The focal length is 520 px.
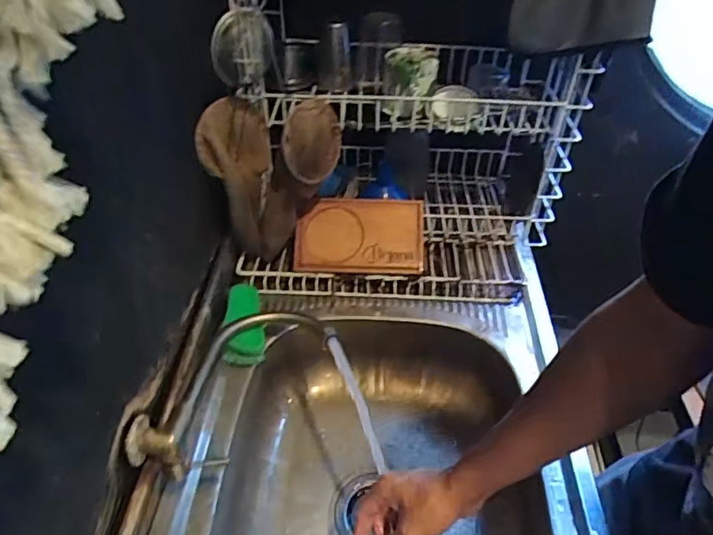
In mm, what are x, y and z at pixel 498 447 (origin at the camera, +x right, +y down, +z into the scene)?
(131, 166, 482)

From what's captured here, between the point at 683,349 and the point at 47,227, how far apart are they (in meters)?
0.415

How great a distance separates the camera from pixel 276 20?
0.796 metres

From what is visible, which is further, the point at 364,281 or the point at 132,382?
the point at 364,281

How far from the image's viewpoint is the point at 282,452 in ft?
2.444

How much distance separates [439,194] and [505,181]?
12.9cm

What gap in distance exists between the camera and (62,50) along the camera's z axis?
10.09 inches

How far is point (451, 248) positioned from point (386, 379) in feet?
0.798

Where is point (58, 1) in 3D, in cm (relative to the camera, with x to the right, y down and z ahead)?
(-13.9, -12.4, 24.4)

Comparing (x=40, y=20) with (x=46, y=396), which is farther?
(x=46, y=396)

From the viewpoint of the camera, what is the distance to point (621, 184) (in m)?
1.037

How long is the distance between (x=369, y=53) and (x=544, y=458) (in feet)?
2.263

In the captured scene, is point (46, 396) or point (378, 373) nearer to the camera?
point (46, 396)

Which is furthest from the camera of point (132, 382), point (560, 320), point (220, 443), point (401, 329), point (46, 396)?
point (560, 320)

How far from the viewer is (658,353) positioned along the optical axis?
1.286 feet

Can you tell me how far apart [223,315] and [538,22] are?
1.869 feet

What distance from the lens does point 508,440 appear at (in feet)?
1.559

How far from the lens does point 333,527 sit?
2.249 feet

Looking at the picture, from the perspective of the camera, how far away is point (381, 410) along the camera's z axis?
0.821 m

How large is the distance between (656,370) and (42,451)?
1.524ft

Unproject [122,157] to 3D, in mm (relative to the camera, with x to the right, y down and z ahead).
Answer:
(-218, -102, 488)

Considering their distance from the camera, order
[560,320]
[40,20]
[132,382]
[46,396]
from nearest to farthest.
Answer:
[40,20]
[46,396]
[132,382]
[560,320]

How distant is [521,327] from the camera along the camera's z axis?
0.773 metres
